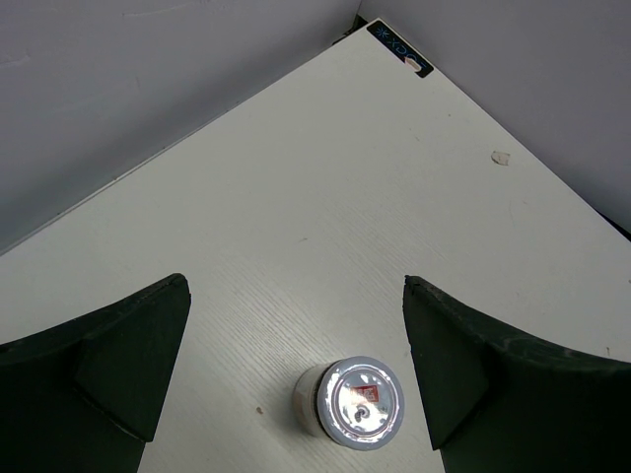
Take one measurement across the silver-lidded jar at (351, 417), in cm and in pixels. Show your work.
Actual size ≈ 5.8 cm
Edges: (339, 361), (359, 449)
Size in pixels = sqrt((359 - 339)^2 + (449 - 361)^2) = 90 px
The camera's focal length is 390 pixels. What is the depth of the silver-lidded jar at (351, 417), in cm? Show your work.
Depth = focal length * actual size / size in pixels = 390 * 5.8 / 90 = 25.1 cm
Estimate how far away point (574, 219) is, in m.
0.510
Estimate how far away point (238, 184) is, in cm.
40.9
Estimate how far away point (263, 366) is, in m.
0.348
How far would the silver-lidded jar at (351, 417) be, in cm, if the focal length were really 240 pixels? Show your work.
Depth = focal length * actual size / size in pixels = 240 * 5.8 / 90 = 15.5 cm
